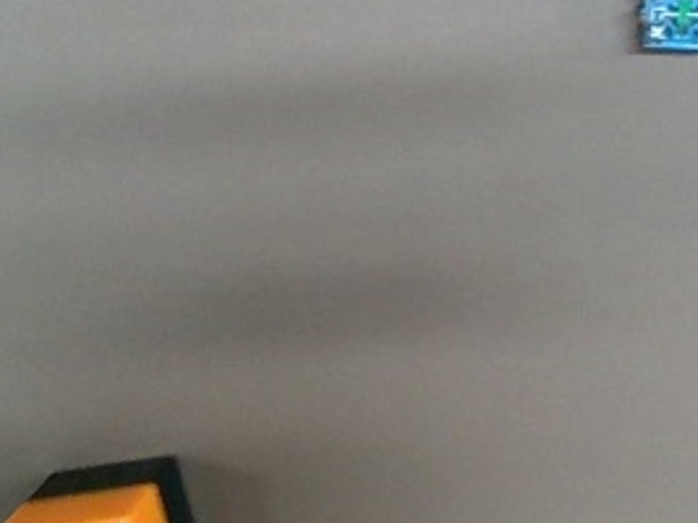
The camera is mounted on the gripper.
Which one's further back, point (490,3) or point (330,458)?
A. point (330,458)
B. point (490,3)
A
